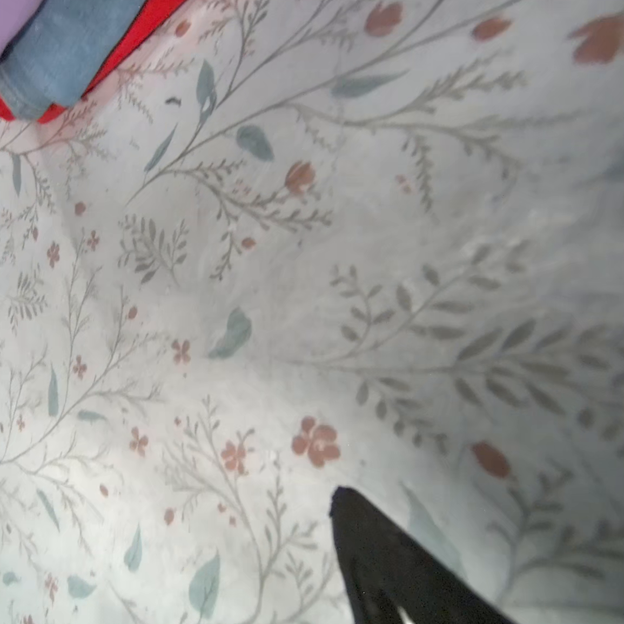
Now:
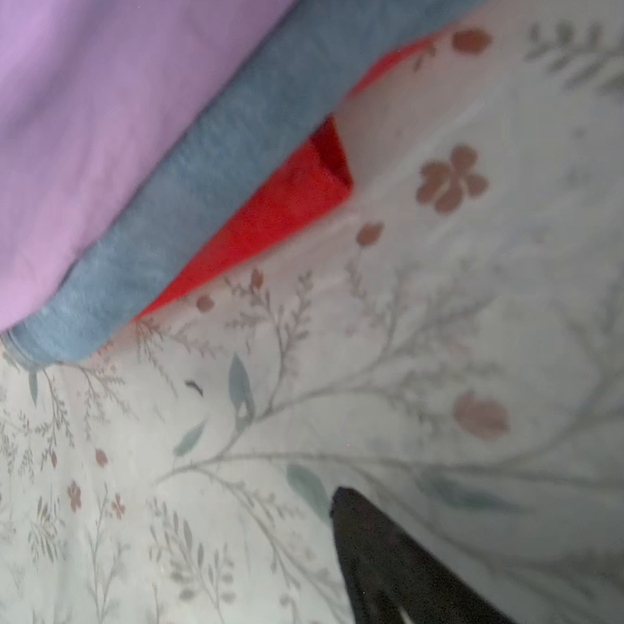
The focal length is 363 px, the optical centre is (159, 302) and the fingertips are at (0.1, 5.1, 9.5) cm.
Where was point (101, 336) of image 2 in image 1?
[88, 55]
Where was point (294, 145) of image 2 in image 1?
out of view
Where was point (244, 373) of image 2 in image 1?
[211, 72]
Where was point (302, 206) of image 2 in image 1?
out of view
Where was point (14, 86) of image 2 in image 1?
out of view
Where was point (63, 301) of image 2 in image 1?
[55, 7]
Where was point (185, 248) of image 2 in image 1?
out of view
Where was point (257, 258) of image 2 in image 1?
out of view
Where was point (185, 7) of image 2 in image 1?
out of view
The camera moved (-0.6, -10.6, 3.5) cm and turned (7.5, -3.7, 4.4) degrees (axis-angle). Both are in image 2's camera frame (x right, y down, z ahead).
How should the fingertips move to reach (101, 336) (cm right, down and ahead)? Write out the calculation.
In image 1: (88, 55)
Lens distortion: small, but non-square pixels can throw off triangulation
Depth ≈ 16.2 cm
Right of the camera = (x - centre x) * depth / focal length = (101 - 159) * 16.2 / 363 = -2.6 cm
Down from the camera = (y - centre y) * depth / focal length = (336 - 302) * 16.2 / 363 = 1.5 cm
Offset = (right, down, depth) - fingertips = (-2.6, 1.5, 16.2) - (0.1, 5.1, 9.5) = (-2.7, -3.6, 6.7) cm
If I closed now, would that point be between the fingertips? no
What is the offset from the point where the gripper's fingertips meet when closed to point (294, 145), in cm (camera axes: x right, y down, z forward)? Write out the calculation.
In image 1: out of view, so can't triangulate
Depth ≈ 9.5 cm
Right of the camera ≈ 3.6 cm
Down from the camera ≈ -3.8 cm
Offset = (right, down, depth) - fingertips = (3.6, -3.8, 9.5) - (0.1, 5.1, 9.5) = (3.5, -8.9, 0.0) cm
If I closed now, would that point be between the fingertips? no
